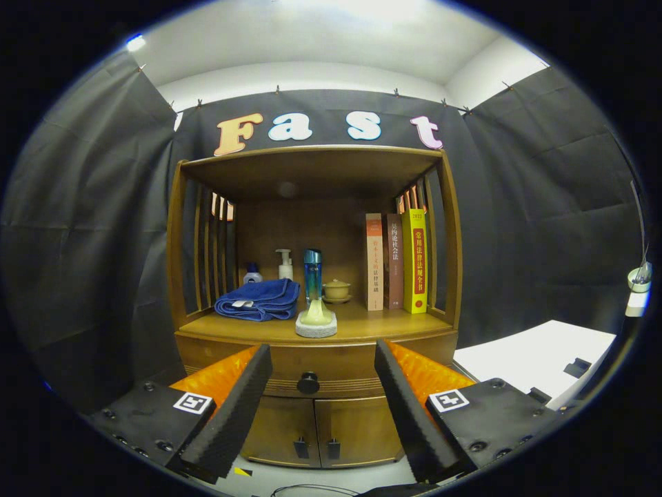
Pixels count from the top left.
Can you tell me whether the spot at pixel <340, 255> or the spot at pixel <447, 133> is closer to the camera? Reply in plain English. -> The spot at pixel <340, 255> and the spot at pixel <447, 133> differ in depth, and the closer of them is the spot at pixel <340, 255>.
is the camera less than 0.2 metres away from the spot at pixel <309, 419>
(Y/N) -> N
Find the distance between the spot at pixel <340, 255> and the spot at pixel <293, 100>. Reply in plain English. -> The segment joining the spot at pixel <340, 255> and the spot at pixel <293, 100> has a length of 1.270 metres.
